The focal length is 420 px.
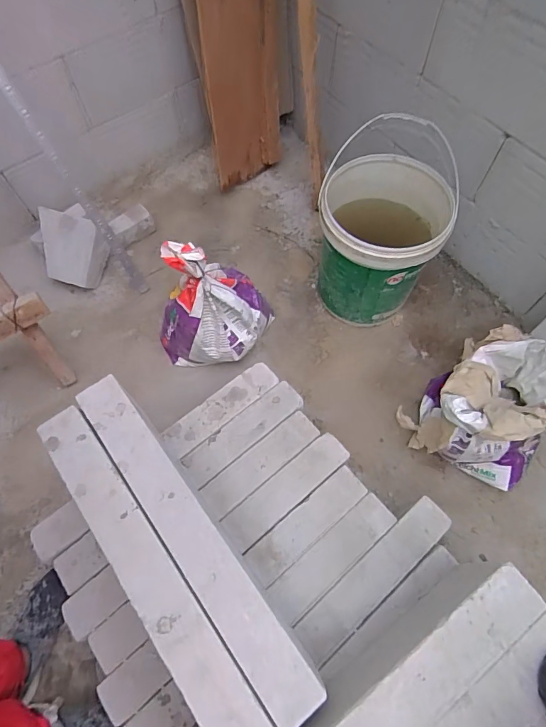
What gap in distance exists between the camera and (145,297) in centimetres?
127.1

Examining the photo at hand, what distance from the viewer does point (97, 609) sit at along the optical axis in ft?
2.511

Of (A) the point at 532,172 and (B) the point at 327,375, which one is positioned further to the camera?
(B) the point at 327,375

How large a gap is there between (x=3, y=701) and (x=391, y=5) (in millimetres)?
1577

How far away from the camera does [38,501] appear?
1023 mm

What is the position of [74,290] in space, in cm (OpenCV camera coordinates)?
(-60.8, -22.3, 129.1)

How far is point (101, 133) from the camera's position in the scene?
1.291 m

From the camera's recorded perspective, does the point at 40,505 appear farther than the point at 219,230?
No

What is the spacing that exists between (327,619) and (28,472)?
798mm

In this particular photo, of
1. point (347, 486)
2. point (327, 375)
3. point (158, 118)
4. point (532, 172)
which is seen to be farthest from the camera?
point (158, 118)

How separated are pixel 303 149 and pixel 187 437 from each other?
3.715 feet

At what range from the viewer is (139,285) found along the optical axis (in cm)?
129.4

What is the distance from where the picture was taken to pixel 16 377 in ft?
3.816

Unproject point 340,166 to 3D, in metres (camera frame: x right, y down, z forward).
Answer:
(0.164, -0.478, 1.021)

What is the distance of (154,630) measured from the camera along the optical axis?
0.583 m

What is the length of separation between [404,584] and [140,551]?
1.596 ft

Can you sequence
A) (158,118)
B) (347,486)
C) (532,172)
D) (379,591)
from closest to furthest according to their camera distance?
1. (379,591)
2. (347,486)
3. (532,172)
4. (158,118)

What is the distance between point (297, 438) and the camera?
899mm

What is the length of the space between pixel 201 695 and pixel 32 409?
2.830 ft

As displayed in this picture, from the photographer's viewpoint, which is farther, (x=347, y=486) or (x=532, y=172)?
(x=532, y=172)

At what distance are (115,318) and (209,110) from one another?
746 millimetres

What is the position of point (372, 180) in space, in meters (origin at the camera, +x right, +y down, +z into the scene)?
(0.252, -0.464, 1.064)

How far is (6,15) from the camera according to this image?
938 millimetres
